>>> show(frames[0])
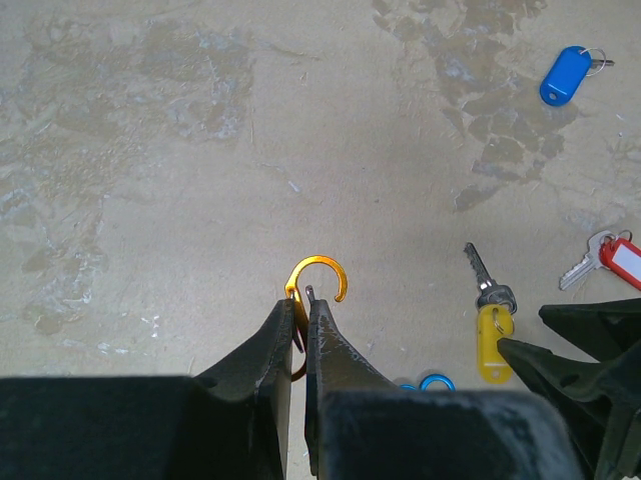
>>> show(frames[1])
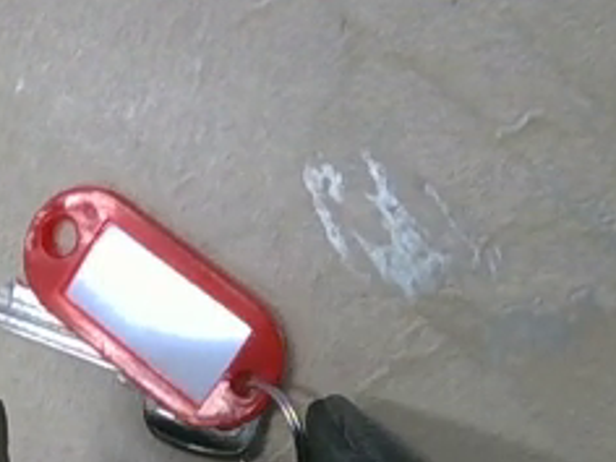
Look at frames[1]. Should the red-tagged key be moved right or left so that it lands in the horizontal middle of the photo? right
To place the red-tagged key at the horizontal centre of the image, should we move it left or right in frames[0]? left
